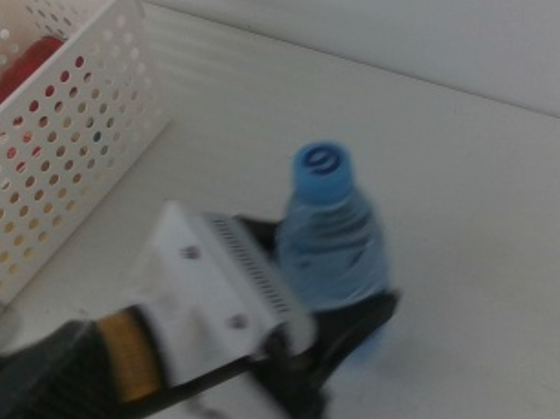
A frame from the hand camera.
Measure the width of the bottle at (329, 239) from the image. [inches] 2.2 in
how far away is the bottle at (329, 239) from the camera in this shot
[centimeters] 44.6 cm
